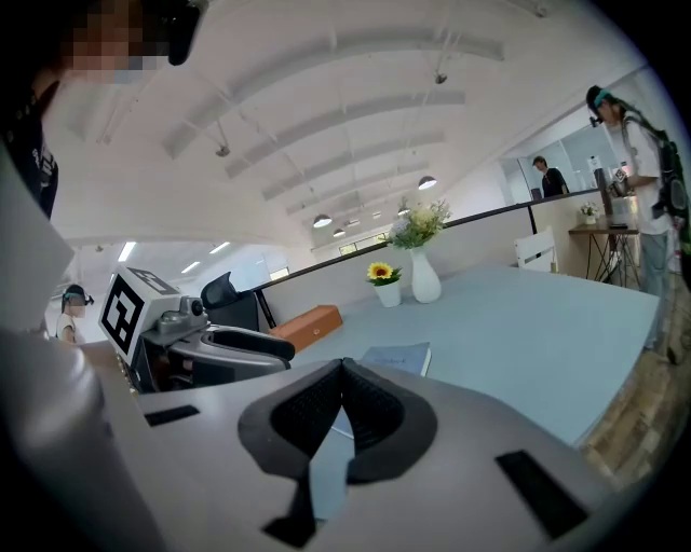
Question: How far back from the lens is the point at (382, 187)? (in m) Tell me briefly.
Answer: 5.01 m or so.

Question: Identify the one closer to the camera: the point at (272, 163) or the point at (457, 205). Tell me briefly.
Answer: the point at (272, 163)

Question: From the point at (281, 299), how far is the point at (272, 163)? (in m) Tell me briefly.
Answer: Around 3.57 m, point to point.

Question: the depth at the point at (228, 249)? (in m) Answer in a sentence.
Answer: Its depth is about 4.71 m.

Question: What is the direct line distance between the point at (457, 205) and the point at (228, 249)? (in m) Tell me briefly.
Answer: Best guess: 7.42 m.

